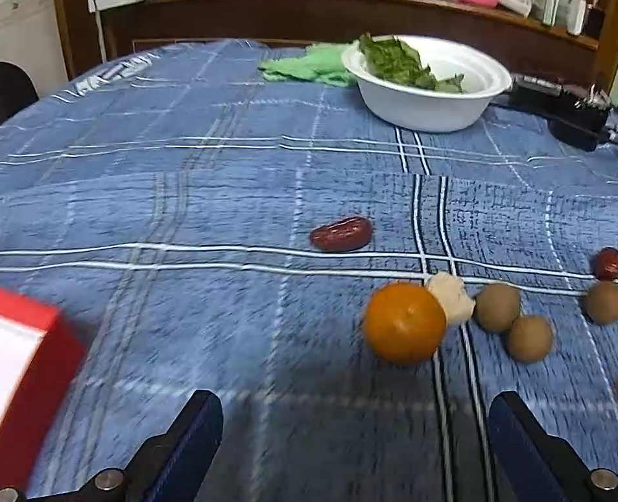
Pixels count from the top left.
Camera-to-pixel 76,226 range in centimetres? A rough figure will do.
approx. 23 cm
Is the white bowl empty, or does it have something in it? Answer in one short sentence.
The white bowl has green leaves in it.
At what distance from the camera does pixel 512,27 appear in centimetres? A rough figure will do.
approx. 55 cm
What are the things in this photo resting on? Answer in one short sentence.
They are on a table covered with a blue cloth that has white and dark stripes.
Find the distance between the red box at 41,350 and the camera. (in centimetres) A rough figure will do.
approx. 13 cm
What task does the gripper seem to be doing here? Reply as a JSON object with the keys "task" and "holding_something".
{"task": "picking up or sorting small food items", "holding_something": false}
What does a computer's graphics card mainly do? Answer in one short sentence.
It produces the images that are shown on the screen.
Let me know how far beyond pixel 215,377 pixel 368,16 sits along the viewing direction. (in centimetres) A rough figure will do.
approx. 47 cm
